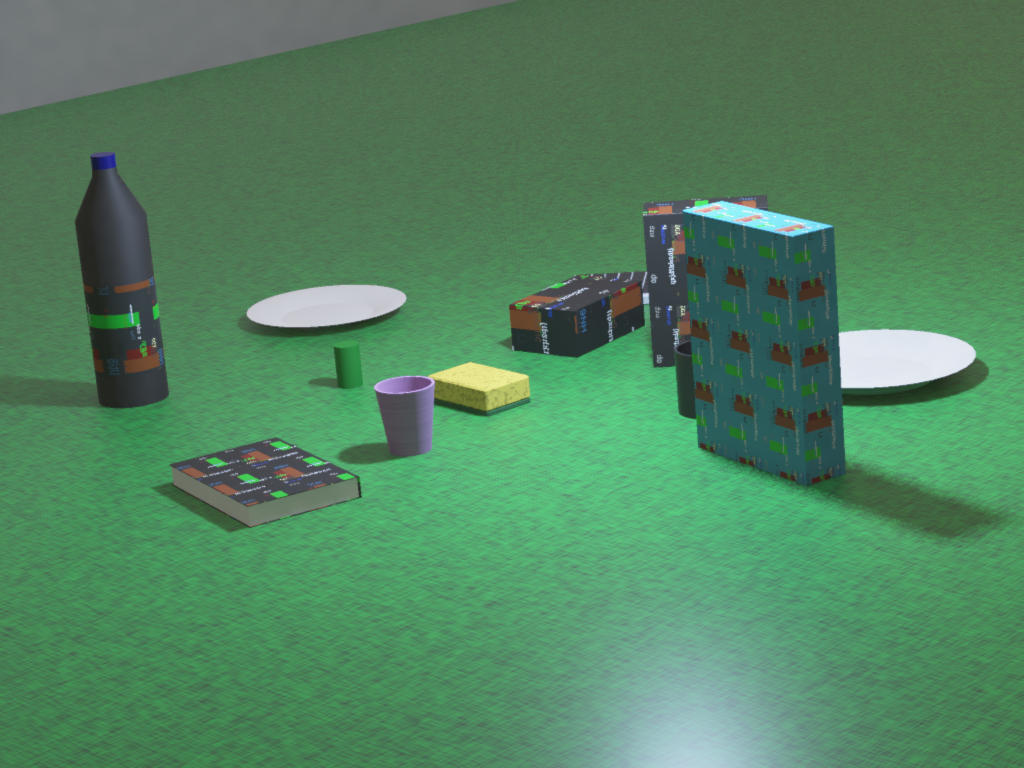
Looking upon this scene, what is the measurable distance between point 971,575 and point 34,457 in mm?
1165

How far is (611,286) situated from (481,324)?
0.207 meters

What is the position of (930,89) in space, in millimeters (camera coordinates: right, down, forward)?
(781, -550, 4771)

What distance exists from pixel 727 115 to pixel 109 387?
1.839 meters

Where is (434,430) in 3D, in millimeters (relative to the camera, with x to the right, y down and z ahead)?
(-90, 54, 2967)

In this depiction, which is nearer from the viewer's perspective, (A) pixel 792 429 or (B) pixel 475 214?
(A) pixel 792 429

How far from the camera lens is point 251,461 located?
2.829 meters

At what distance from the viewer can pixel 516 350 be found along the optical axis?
3.265 m

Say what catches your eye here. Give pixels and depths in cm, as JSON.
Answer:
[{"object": "sponge", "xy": [480, 389], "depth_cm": 299.8}, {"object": "box", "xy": [765, 340], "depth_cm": 267.3}]

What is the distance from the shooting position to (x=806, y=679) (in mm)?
2187

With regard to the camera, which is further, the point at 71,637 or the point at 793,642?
the point at 71,637

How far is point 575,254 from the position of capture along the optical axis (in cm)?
374.5

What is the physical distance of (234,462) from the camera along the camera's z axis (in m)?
2.831

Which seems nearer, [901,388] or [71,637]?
[71,637]

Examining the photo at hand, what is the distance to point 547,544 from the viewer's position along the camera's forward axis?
2.565 metres

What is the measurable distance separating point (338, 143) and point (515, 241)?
38.29 inches

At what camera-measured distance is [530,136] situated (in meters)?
4.653

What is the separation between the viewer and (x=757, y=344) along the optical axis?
2.687 metres
